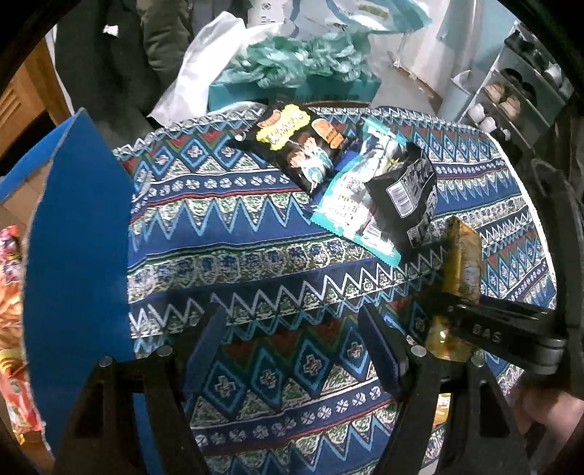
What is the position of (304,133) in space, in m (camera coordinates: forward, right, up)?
(0.195, 0.014, 0.109)

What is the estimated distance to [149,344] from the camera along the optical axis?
0.432 feet

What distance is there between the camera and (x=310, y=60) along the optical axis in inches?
10.83

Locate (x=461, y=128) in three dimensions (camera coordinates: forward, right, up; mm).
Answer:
(272, 307, 212)

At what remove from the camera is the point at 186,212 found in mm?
172

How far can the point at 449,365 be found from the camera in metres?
0.062

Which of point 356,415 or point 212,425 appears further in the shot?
point 356,415

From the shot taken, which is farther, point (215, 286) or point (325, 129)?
point (325, 129)

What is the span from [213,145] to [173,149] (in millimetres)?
44

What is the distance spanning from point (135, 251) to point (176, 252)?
0.158 ft

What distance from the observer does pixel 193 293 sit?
0.148 meters

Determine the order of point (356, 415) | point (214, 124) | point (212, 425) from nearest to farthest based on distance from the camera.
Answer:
point (212, 425), point (356, 415), point (214, 124)

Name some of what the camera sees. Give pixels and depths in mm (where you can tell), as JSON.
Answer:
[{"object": "blue cardboard box", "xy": [80, 238]}, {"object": "black-and-yellow bag", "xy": [296, 143], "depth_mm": 191}, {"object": "white bag", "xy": [197, 84], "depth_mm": 270}, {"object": "shoe rack", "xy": [518, 99]}]

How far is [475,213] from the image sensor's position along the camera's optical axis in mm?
234

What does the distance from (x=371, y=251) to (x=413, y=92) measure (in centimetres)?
153.8

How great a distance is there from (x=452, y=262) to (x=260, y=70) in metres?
0.353

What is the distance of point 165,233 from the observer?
16.2 cm

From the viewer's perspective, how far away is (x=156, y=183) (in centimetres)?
17.8
